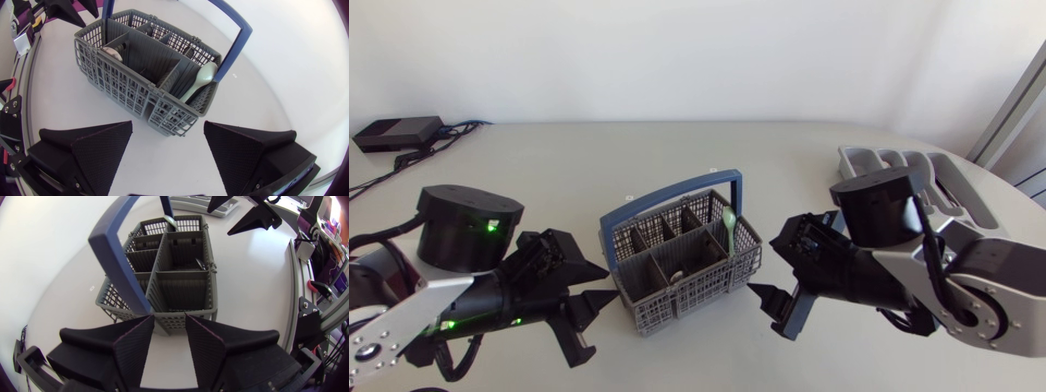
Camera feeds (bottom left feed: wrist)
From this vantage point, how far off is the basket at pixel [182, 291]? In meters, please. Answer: About 0.205 m
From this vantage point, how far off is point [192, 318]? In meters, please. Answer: About 0.090 m
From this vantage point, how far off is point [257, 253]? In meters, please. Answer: About 0.292 m
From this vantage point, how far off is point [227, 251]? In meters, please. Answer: About 0.316 m
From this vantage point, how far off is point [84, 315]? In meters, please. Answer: About 0.282 m
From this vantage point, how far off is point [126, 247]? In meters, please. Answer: About 0.244 m
